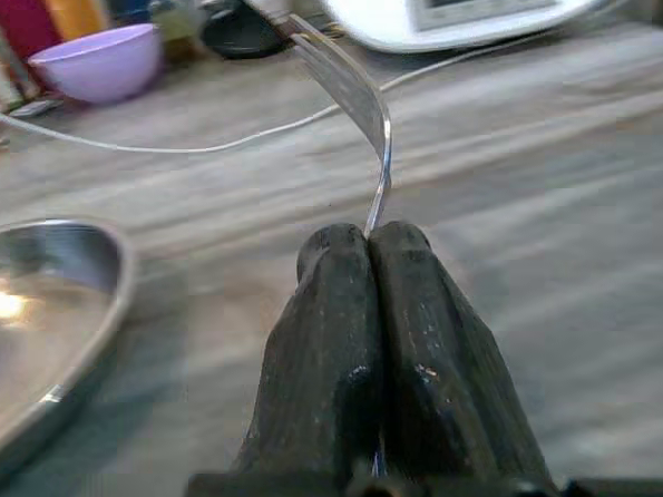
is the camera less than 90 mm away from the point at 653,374 No
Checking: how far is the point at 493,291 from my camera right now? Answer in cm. 15.3
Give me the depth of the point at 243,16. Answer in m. 0.528
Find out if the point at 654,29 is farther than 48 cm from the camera No
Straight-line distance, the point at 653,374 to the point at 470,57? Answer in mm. 323
